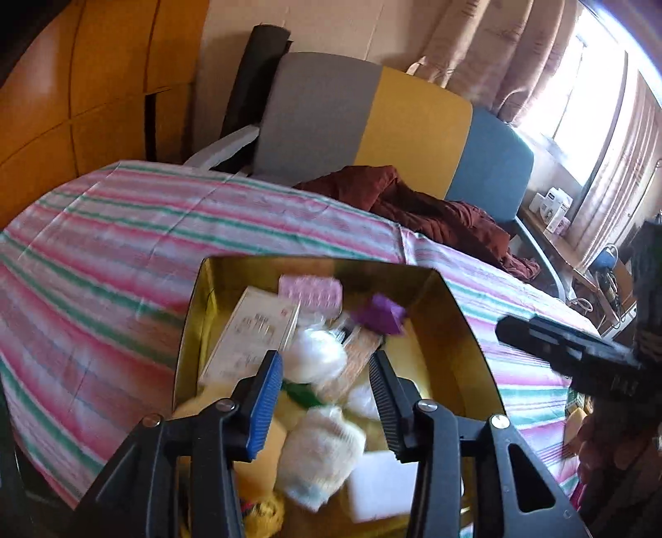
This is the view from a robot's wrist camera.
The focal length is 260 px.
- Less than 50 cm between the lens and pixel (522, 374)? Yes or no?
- yes
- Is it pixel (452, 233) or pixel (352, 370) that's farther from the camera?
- pixel (452, 233)
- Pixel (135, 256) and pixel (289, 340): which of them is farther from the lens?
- pixel (135, 256)
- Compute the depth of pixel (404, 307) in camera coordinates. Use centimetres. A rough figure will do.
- 32 cm
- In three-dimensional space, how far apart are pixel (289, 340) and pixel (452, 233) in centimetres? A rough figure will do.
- 51 cm
